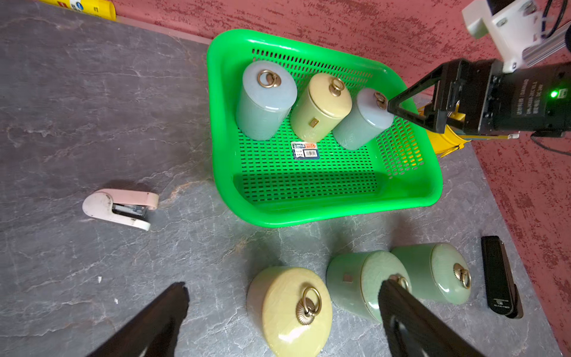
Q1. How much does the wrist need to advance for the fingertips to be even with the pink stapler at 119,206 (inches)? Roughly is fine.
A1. 5 in

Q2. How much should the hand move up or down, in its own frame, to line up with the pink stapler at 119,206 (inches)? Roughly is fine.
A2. down 2 in

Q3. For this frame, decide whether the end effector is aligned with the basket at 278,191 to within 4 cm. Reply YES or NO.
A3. NO

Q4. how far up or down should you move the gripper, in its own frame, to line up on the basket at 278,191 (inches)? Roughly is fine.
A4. down 3 in

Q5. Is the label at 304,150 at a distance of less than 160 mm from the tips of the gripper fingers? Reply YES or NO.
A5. NO

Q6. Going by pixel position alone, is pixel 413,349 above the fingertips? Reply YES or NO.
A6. NO

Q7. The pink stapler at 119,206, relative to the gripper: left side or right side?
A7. left

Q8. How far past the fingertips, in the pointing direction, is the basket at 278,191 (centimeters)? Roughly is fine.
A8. 22 cm

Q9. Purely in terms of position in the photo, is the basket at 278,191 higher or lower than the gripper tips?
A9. higher

